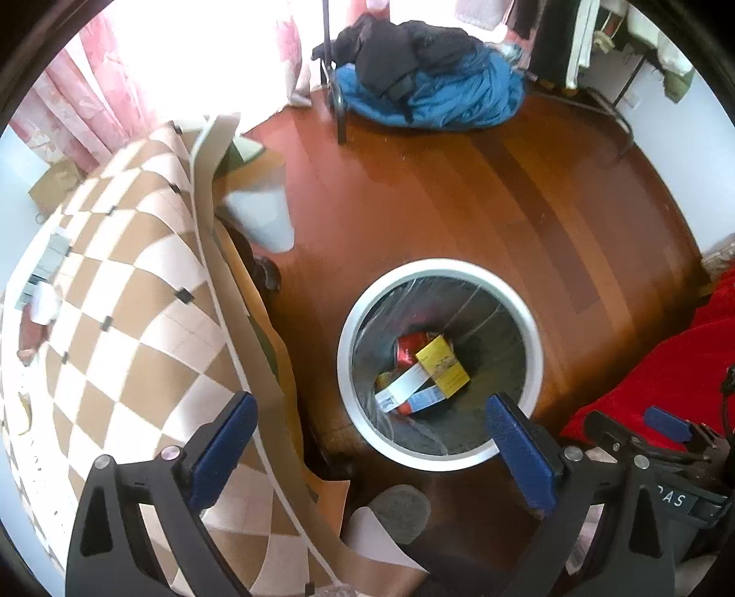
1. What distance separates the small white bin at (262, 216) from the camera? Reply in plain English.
Somewhere near 474 mm.
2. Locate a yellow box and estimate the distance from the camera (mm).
(442, 364), 457 mm
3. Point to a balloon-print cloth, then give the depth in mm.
I can't answer that: there isn't a balloon-print cloth in the photo.
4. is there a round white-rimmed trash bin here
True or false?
True.
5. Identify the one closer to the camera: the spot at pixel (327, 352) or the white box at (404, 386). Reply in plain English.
The white box at (404, 386) is nearer.
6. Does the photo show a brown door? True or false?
False.
